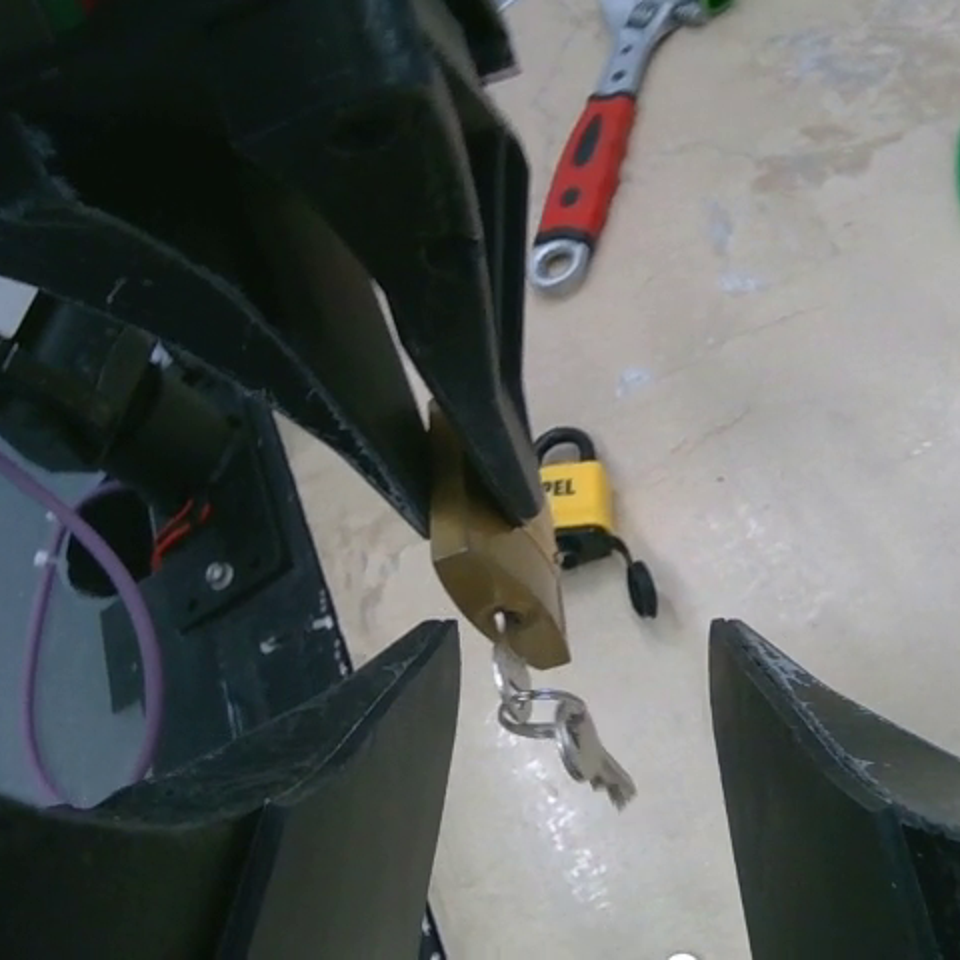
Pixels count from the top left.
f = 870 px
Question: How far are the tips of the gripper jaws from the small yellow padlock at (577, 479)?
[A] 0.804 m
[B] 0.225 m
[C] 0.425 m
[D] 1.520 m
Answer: B

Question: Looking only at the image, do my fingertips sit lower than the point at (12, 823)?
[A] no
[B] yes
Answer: A

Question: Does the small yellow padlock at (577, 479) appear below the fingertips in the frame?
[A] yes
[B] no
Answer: B

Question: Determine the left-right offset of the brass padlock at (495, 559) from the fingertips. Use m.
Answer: 0.017 m left

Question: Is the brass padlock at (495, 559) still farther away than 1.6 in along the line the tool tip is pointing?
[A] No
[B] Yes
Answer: A

